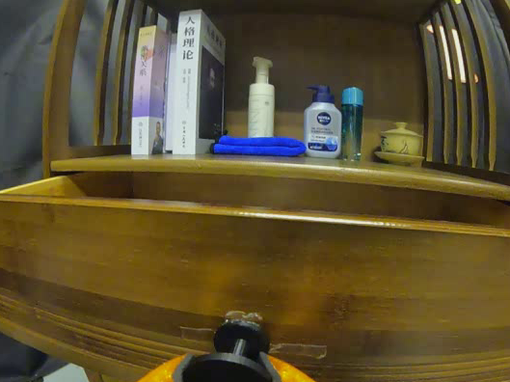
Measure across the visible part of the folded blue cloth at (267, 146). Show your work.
Physical size ≈ 13.5 cm
Edges: (213, 144), (305, 148)
Size in the image = √((305 − 213)² + (148 − 144)²) = 92 px
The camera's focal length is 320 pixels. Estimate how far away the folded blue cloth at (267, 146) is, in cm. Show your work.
Distance = focal length × physical size ÷ size in the image = 320 × 13.5 ÷ 92 = 47.0 cm
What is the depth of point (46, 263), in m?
0.167
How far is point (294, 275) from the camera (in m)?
0.141
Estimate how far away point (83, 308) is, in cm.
17.2
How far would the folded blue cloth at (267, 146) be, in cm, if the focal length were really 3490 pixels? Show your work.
Distance = focal length × physical size ÷ size in the image = 3490 × 13.5 ÷ 92 = 512.1 cm
